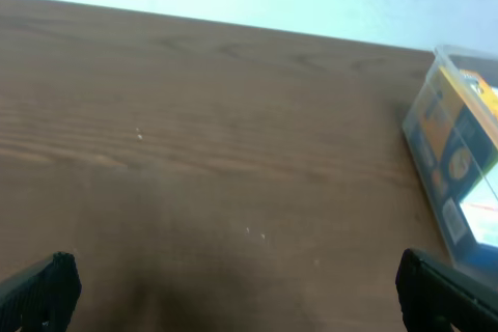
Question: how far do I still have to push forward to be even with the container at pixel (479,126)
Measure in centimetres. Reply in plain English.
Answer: Moving straight along its axis, the tool tip reaches the level of the container at pixel (479,126) after 17.1 cm.

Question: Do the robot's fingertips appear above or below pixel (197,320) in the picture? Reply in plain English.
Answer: The robot's fingertips appear above pixel (197,320) in the picture.

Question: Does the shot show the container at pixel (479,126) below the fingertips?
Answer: No.

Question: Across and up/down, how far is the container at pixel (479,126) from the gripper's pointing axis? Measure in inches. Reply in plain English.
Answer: To line the gripper up with the container at pixel (479,126) in its own frame, it should move 7.7 in right and 1.0 in down.

